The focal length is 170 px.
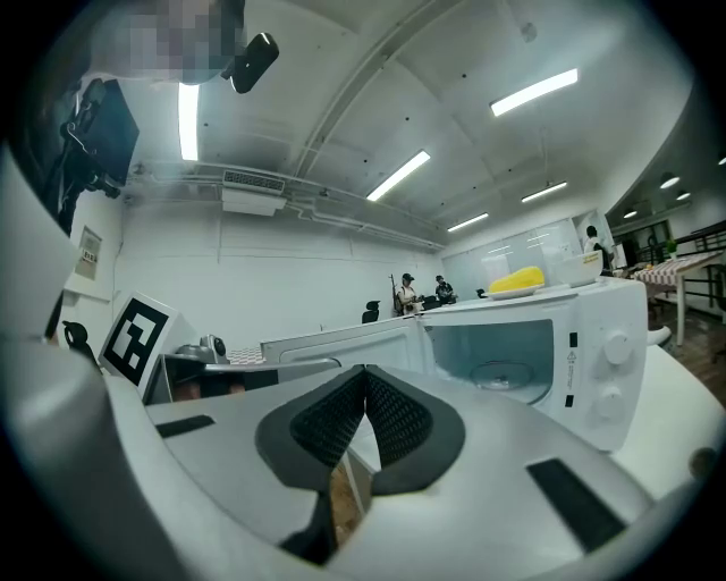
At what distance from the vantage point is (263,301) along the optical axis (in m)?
2.673

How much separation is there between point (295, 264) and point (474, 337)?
315.4cm

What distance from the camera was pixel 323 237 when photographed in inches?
139.35

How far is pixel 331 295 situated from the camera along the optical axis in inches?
132.57

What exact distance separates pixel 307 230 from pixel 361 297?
182.7 centimetres

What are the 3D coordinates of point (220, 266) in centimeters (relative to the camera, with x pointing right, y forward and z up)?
(-245.8, 235.7, 32.7)

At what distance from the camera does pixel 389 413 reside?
0.260ft

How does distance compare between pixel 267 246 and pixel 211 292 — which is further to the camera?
pixel 267 246

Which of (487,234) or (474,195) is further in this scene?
(487,234)

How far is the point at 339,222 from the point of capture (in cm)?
338.4

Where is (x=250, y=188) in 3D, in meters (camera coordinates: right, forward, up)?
(-1.808, 2.144, 1.500)

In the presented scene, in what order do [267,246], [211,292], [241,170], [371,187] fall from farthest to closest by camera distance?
1. [371,187]
2. [267,246]
3. [211,292]
4. [241,170]

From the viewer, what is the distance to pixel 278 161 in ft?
7.342

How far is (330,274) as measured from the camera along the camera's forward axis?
3.454m

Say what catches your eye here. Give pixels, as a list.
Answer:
- dials (618, 348)

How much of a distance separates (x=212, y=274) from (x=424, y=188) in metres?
4.689

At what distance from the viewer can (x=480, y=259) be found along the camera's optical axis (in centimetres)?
472.4

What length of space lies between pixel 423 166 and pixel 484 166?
1429 millimetres
